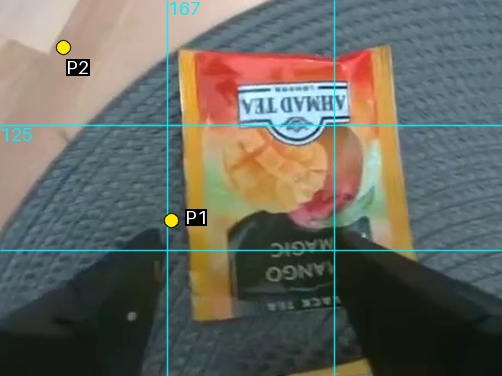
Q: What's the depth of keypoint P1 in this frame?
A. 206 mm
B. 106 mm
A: B
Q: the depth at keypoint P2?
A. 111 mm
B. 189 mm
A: A
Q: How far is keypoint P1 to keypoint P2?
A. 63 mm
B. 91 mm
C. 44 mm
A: A
